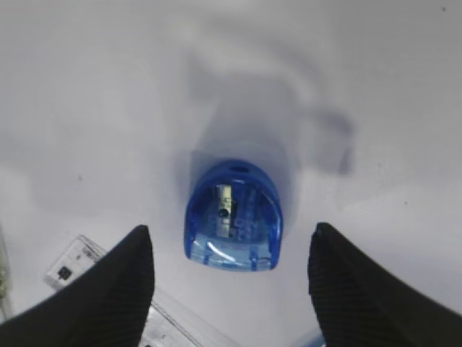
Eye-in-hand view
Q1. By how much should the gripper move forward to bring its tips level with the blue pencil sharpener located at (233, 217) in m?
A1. 0.010

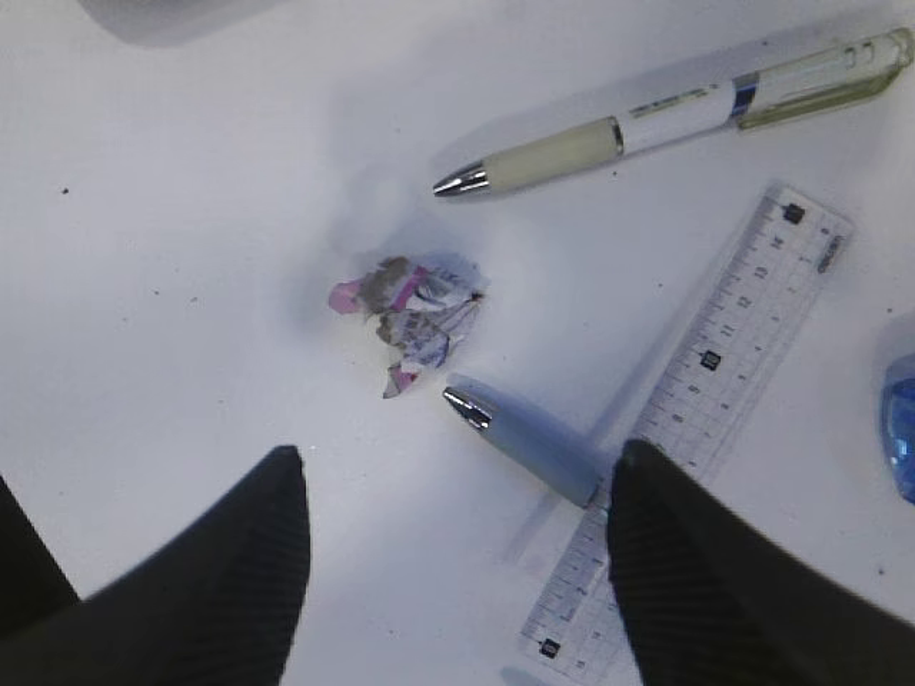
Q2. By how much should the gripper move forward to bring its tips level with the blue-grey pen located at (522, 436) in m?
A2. 0.079

